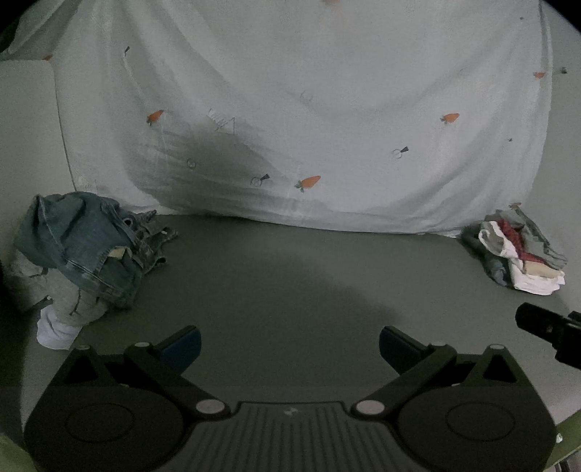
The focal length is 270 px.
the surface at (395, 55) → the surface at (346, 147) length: 32 centimeters
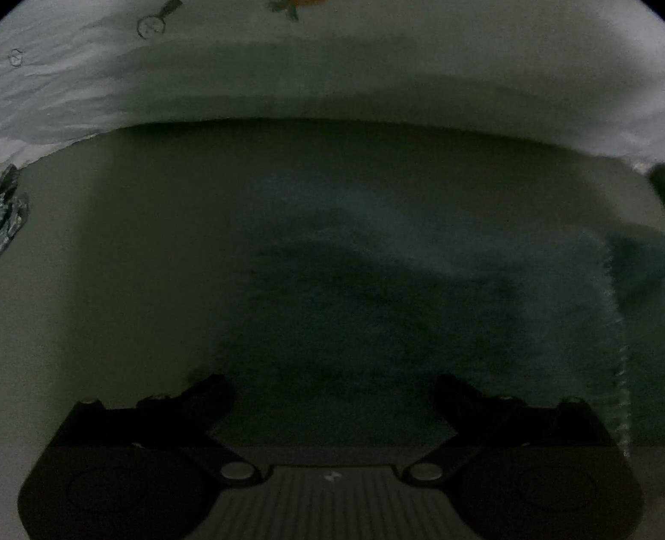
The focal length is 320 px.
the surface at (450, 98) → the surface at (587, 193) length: 19 centimeters
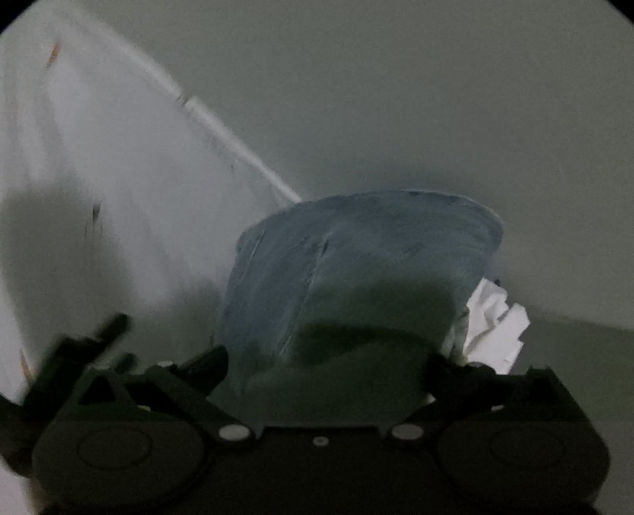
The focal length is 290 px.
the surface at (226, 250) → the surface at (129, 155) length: 18 centimeters
